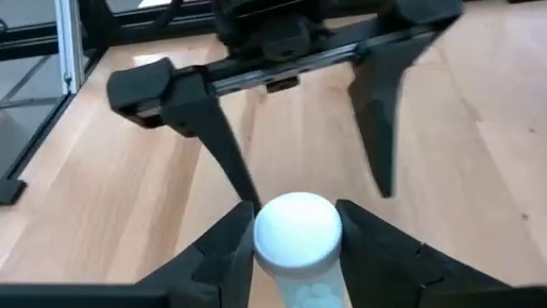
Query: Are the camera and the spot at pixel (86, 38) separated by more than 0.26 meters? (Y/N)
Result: Y.
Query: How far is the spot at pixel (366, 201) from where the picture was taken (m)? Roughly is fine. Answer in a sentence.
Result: It's 0.25 meters away.
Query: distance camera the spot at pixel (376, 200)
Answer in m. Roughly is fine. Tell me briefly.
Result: Estimated at 0.25 meters.
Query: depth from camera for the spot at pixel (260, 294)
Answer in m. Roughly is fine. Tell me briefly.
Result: Close to 0.22 meters.
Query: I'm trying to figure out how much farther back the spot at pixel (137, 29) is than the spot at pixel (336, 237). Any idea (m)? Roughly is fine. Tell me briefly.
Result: About 0.38 meters further away.
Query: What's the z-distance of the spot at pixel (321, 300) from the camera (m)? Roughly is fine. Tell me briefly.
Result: Maybe 0.11 meters.
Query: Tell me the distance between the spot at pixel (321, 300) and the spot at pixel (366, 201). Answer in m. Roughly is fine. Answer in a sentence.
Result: It comes to 0.15 meters.
